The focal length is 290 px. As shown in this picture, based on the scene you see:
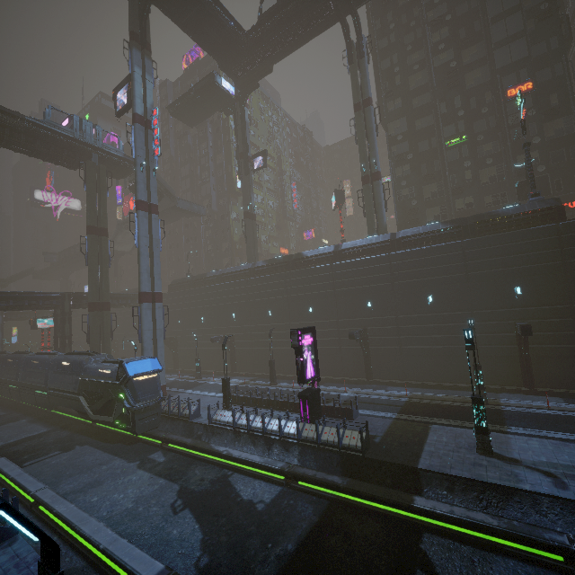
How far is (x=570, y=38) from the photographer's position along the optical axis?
103ft

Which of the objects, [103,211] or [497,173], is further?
[103,211]

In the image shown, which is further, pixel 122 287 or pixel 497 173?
pixel 122 287

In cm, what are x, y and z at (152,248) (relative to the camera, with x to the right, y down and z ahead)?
(-1348, -390, 2866)

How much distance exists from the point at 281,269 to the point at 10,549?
28.9 metres

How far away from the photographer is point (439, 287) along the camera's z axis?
25.2 meters

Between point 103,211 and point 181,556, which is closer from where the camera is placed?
point 181,556

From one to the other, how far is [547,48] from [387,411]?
1605 inches

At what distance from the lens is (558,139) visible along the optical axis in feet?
97.0

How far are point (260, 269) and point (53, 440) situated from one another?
81.6ft

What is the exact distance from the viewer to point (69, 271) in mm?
76125

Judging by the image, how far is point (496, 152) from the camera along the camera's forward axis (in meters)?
32.5

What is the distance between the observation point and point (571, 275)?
20.6m

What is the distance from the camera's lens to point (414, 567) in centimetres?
889

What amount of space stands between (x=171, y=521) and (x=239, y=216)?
51636 millimetres

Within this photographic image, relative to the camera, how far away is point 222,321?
39688 millimetres

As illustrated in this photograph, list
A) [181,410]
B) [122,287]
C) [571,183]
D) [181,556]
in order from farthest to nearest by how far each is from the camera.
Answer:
[122,287]
[571,183]
[181,410]
[181,556]

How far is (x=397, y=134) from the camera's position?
36.9m

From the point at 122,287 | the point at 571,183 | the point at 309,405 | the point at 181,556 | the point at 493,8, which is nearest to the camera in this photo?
the point at 181,556

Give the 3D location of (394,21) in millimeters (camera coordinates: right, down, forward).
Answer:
(14016, -34775, 37531)

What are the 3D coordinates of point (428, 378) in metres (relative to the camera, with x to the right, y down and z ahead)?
(12.47, 8.09, 25.50)

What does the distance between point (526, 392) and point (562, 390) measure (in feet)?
7.92

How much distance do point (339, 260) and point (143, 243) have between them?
1971 cm
